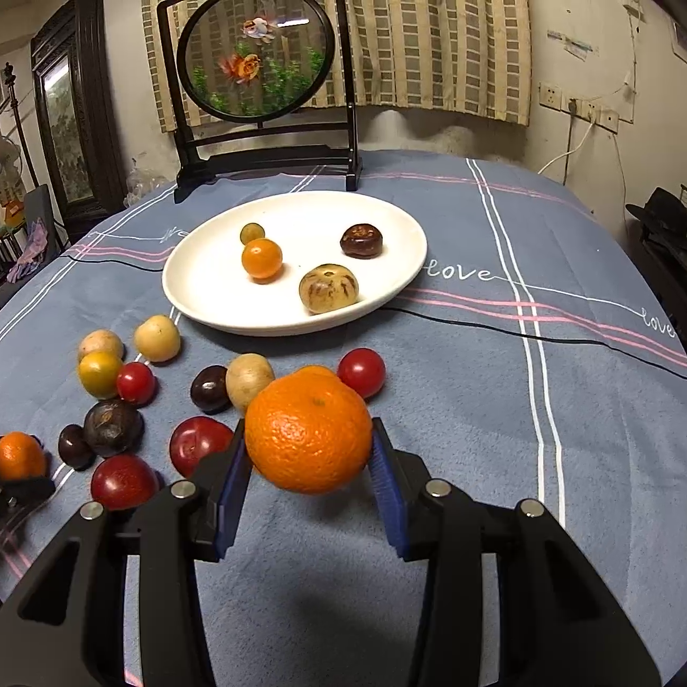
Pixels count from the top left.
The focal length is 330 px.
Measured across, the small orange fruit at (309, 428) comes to forty-two millimetres.
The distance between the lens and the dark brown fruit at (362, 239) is three hundred millimetres.
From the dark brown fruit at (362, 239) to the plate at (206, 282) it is one hundred sixty millimetres.
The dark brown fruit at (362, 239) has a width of forty-one millimetres.
